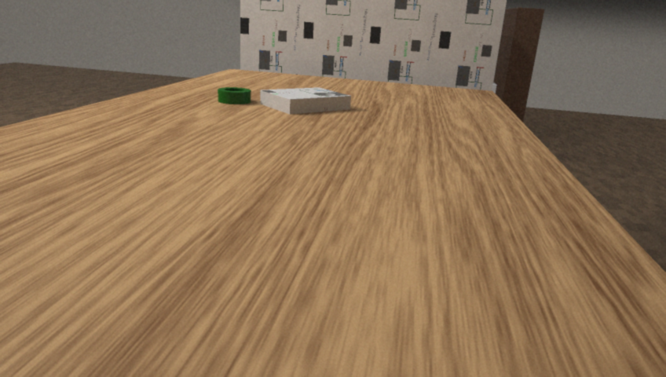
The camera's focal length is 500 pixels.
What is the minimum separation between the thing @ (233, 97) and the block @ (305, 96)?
approximately 0.6 inches
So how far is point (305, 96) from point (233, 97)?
approximately 4.5 inches
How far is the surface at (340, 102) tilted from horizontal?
approximately 90°
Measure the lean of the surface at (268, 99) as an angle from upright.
approximately 0°
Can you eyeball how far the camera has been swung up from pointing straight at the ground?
approximately 71°
